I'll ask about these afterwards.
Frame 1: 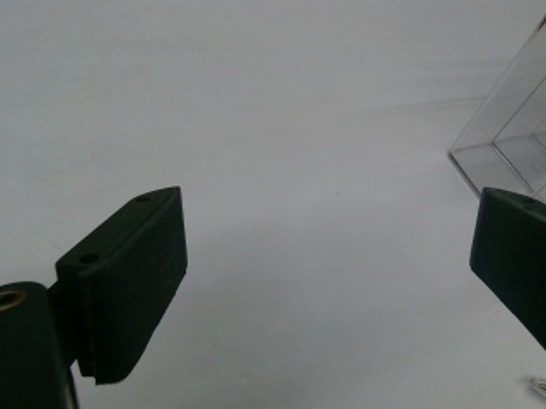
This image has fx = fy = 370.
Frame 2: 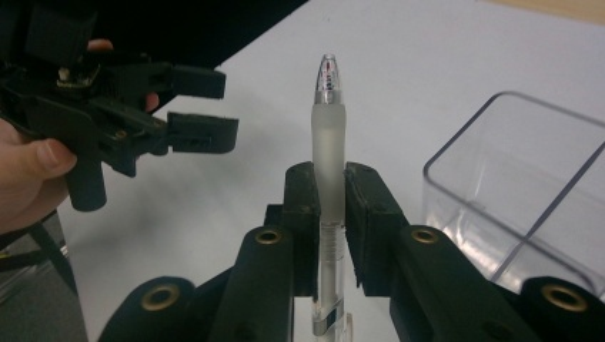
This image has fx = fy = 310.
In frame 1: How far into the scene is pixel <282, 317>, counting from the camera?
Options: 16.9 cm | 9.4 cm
16.9 cm

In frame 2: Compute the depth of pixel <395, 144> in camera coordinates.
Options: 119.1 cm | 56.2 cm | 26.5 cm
26.5 cm

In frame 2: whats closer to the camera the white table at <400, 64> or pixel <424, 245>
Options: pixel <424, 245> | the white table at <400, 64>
pixel <424, 245>

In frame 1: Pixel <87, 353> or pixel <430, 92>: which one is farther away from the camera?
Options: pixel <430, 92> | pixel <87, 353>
pixel <430, 92>

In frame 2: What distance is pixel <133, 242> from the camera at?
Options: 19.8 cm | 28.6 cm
28.6 cm

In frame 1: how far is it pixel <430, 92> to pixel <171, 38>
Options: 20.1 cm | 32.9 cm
20.1 cm

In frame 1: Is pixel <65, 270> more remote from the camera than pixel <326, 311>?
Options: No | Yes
No

